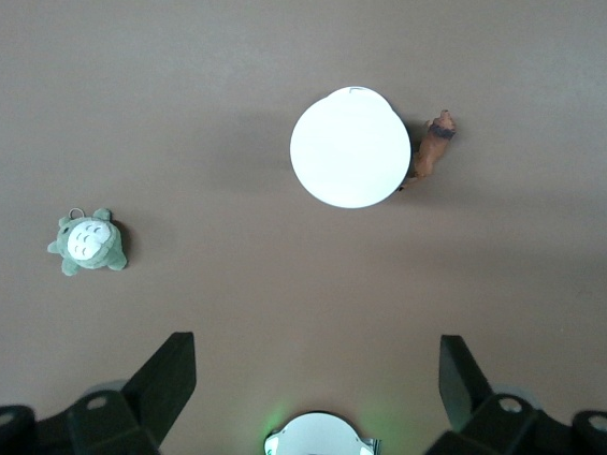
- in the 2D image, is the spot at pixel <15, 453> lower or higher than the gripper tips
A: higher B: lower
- B
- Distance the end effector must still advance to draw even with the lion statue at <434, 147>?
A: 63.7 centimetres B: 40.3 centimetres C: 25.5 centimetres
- B
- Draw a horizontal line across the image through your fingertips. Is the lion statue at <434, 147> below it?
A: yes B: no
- B
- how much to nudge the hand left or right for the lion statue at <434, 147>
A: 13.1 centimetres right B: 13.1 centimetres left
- A
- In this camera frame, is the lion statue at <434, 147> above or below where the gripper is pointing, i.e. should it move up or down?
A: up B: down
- A
